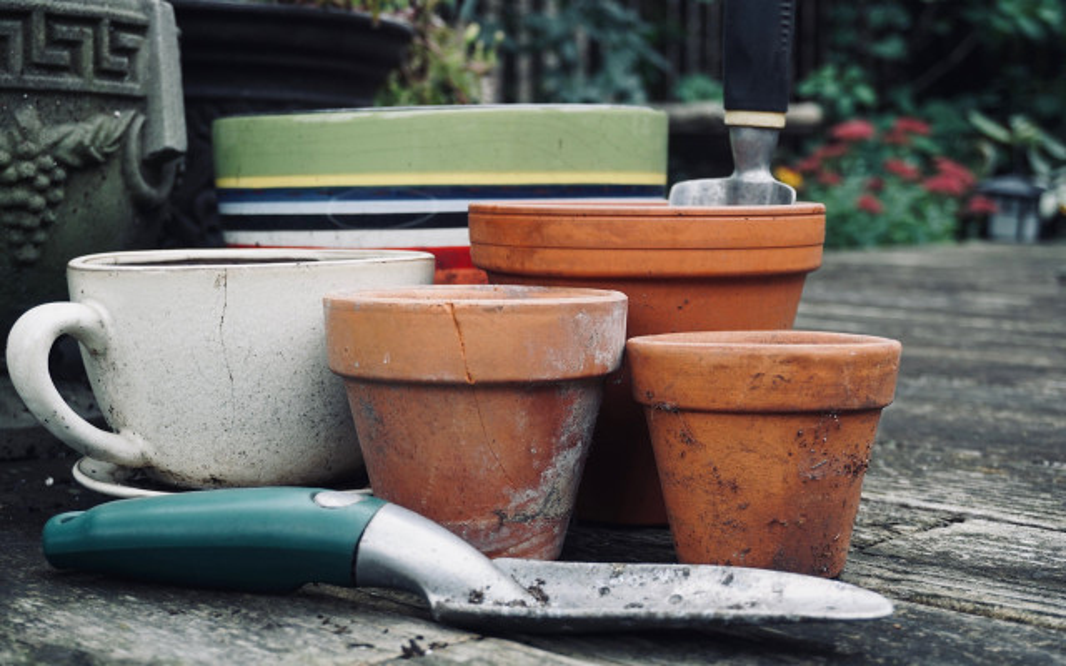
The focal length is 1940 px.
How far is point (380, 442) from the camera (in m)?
0.726
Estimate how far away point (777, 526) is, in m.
0.716
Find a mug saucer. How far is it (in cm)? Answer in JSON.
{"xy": [135, 482], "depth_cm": 80.0}
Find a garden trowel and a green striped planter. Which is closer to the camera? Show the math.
Garden trowel: at (417, 561), depth ≈ 66.7 cm
Green striped planter: at (423, 172), depth ≈ 86.6 cm
Compare the depths: 66.7 < 86.6
Answer: garden trowel
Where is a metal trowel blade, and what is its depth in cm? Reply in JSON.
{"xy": [655, 600], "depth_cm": 66.4}
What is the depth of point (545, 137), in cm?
86.9
